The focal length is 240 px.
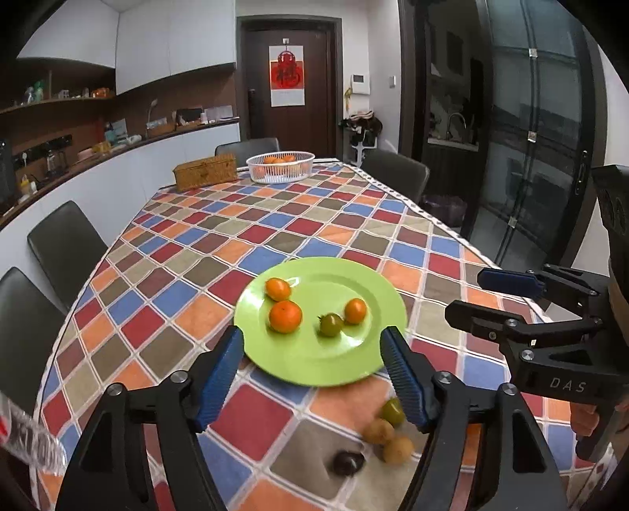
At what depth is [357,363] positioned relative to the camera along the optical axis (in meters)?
0.239

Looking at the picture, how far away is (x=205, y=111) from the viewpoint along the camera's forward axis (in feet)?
5.195

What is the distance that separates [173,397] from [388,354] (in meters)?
0.095

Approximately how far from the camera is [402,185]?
0.698 metres

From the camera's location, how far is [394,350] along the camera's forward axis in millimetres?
101

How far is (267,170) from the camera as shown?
782 millimetres

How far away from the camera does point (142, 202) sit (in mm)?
1532

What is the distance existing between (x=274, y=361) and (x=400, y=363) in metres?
0.179

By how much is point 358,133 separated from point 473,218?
123.3cm

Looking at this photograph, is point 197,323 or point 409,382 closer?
point 409,382

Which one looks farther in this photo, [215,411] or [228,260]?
[228,260]

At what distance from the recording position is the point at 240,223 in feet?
1.806

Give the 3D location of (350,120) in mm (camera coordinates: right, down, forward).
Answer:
(353, -1324, 1878)

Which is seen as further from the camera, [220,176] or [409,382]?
[220,176]

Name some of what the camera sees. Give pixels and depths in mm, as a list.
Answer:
- green plate [346,362]: 243 mm

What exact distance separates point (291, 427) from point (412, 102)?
207.5 centimetres

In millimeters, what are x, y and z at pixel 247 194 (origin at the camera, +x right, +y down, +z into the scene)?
(-201, -227, 719)

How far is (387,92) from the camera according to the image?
1.619 m
